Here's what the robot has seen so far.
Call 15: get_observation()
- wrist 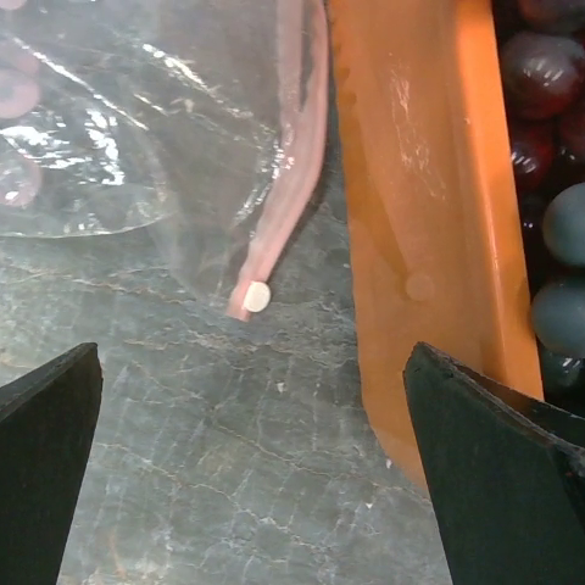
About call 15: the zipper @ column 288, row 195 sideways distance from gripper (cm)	1.7 right
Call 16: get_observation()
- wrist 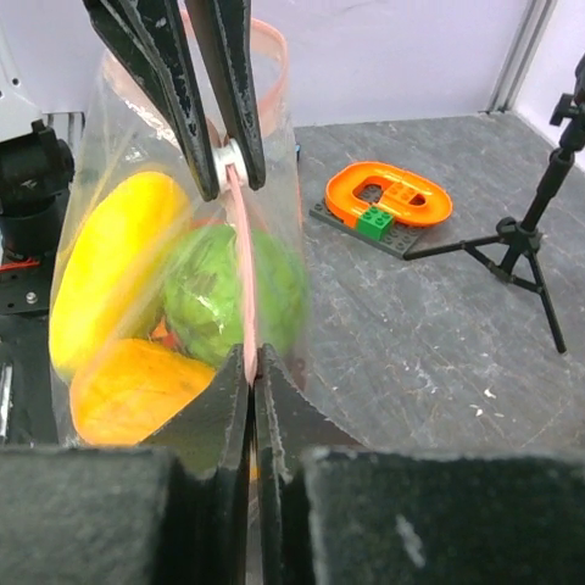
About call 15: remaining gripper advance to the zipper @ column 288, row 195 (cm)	12.9
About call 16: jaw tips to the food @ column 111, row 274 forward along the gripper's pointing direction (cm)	6.9
